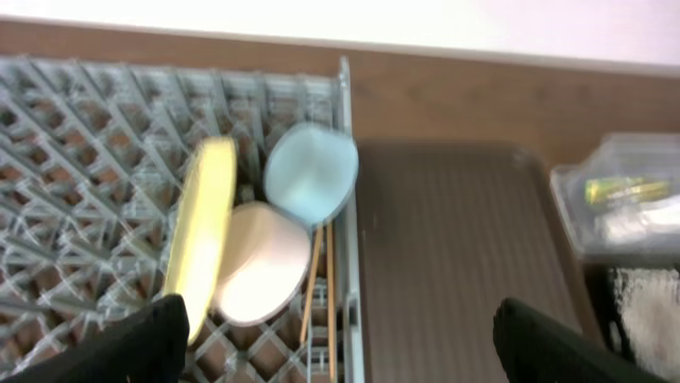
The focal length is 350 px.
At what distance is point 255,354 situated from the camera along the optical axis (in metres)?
0.368

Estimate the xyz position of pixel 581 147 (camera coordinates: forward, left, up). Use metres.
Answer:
(0.566, -0.395, 0.074)

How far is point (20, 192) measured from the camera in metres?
0.406

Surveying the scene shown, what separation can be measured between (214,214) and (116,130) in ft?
1.051

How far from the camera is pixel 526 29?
0.596 metres

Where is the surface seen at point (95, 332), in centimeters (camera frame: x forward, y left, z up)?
(35.7, 25.9, -14.6)

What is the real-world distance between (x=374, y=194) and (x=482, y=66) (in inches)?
13.51

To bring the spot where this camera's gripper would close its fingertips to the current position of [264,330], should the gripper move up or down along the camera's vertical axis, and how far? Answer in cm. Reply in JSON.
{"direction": "down", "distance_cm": 11.8}

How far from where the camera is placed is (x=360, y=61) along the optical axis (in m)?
0.586

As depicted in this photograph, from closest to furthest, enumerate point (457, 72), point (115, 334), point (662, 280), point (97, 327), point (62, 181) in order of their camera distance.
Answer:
point (115, 334) → point (97, 327) → point (62, 181) → point (662, 280) → point (457, 72)

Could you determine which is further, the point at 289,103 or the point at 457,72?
the point at 457,72

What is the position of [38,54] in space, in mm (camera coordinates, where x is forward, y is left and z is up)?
(507, 451, 203)

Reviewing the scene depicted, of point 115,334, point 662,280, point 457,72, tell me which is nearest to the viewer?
point 115,334

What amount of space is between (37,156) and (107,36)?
0.752ft

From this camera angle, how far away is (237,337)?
0.375m

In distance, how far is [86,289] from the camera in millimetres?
371

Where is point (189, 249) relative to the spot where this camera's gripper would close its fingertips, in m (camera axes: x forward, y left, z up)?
(0.138, 0.103, -0.005)

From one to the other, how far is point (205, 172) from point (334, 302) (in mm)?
211

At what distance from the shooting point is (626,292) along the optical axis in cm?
46.0

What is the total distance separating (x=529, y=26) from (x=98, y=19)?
0.713 metres

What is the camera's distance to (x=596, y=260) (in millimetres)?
474

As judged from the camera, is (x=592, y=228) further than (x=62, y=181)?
Yes

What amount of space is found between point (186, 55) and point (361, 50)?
0.287m

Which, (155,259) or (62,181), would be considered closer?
(155,259)

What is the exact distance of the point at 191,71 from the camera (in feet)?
1.614

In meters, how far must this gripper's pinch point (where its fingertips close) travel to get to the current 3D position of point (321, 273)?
0.324

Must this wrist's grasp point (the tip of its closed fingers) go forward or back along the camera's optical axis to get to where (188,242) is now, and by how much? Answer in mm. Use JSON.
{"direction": "forward", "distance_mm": 140}
